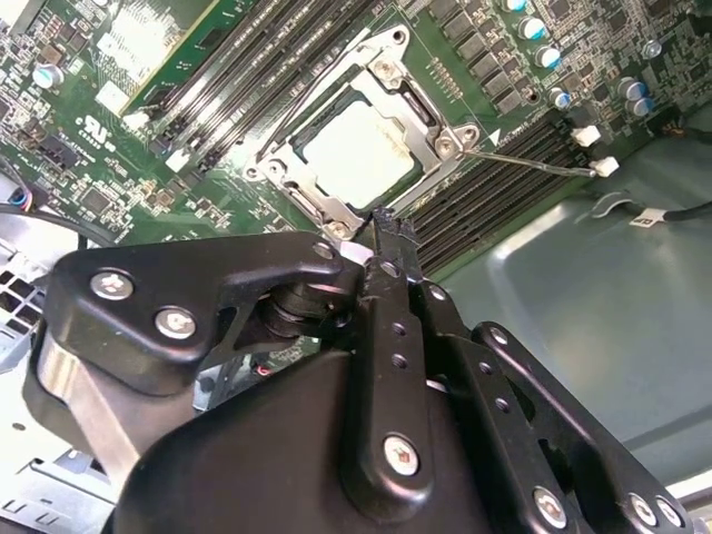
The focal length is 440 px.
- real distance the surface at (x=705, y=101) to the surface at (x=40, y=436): 35.4 centimeters.
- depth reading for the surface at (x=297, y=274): 10.1 centimeters.
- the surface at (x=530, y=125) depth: 21.1 centimeters.
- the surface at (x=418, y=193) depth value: 22.8 centimeters.
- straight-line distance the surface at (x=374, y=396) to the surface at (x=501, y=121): 17.8 centimeters.
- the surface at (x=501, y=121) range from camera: 20.9 centimeters.
